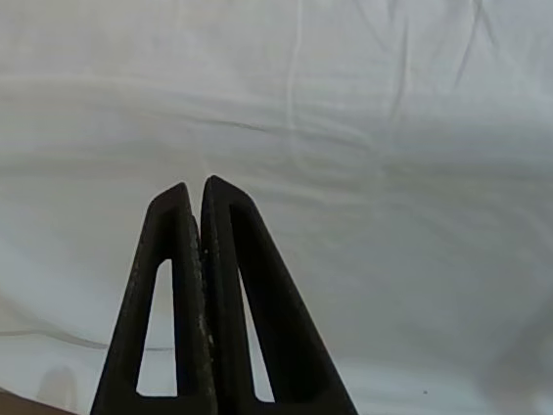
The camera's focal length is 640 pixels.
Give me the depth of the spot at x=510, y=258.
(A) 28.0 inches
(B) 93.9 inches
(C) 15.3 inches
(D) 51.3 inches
C
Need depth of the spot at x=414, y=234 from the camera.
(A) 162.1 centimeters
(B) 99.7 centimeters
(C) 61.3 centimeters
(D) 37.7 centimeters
D
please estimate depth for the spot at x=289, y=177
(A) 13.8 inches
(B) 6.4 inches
A
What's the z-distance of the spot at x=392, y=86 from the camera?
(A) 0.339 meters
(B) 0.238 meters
A
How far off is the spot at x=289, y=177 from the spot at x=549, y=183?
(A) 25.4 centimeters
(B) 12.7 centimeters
B
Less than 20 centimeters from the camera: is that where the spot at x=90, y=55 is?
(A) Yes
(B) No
B
